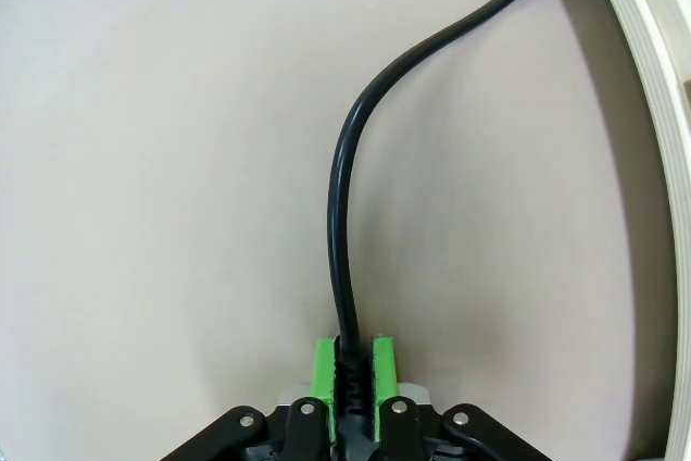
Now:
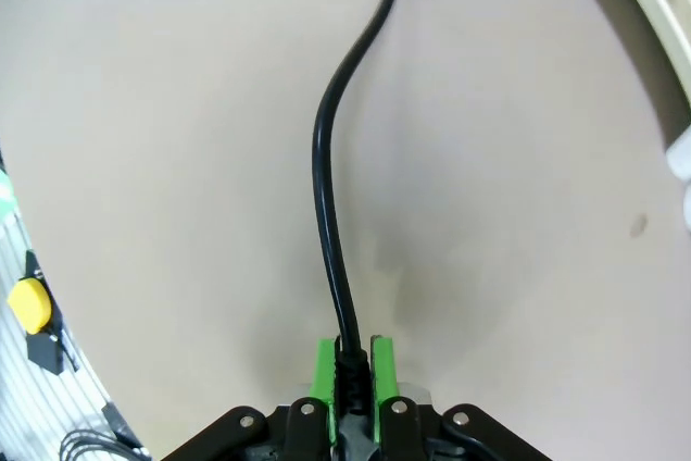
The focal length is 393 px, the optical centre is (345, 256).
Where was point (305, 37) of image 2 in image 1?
[251, 303]
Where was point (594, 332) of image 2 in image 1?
out of view
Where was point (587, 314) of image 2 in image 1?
out of view
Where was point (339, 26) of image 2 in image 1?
[295, 302]
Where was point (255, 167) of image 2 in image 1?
[175, 423]
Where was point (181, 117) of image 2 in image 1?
[104, 337]
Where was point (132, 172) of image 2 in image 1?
[55, 363]
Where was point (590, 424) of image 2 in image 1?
out of view
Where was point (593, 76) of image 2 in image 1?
[579, 406]
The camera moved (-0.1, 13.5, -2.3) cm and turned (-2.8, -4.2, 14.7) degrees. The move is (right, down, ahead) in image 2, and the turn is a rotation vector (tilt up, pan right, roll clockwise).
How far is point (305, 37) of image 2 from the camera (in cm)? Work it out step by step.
Same point in image 1: (251, 303)
Lens distortion: too large to triangulate
Estimated depth ≈ 18.5 cm
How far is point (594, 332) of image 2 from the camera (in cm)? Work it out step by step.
Same point in image 1: out of view, so can't triangulate
Estimated depth ≈ 19.7 cm
